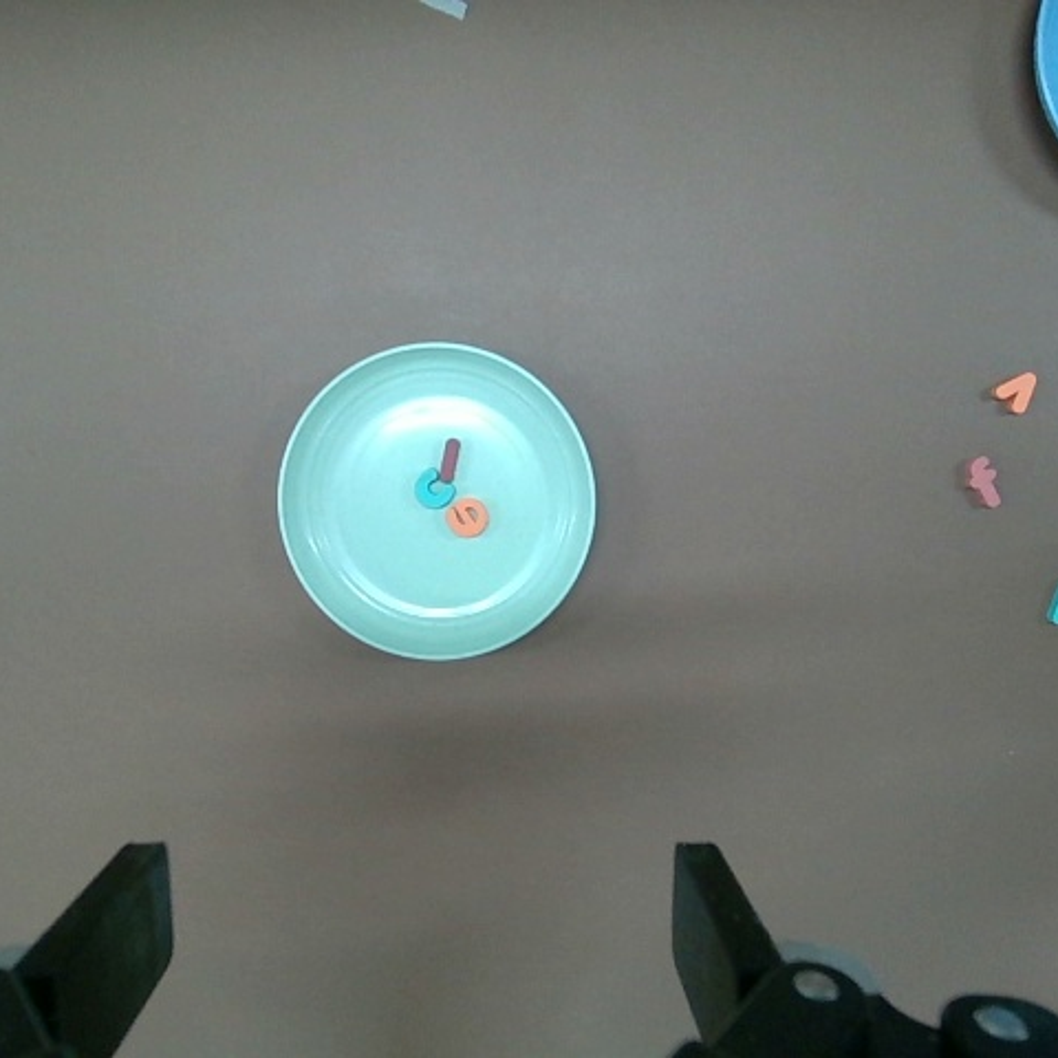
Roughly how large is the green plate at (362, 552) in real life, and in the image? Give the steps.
Actual size ≈ 19.8 cm
Edges: (437, 342), (437, 660)
Size in the image = 660 − 342 = 318 px
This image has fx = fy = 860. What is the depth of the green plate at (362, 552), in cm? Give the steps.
Depth = focal length × actual size / size in the image = 860 × 19.8 / 318 = 53.5 cm
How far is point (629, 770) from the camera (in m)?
0.571
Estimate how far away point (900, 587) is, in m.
0.552
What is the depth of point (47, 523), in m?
0.563
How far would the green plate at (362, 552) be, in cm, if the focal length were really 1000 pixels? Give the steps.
Depth = focal length × actual size / size in the image = 1000 × 19.8 / 318 = 62.3 cm
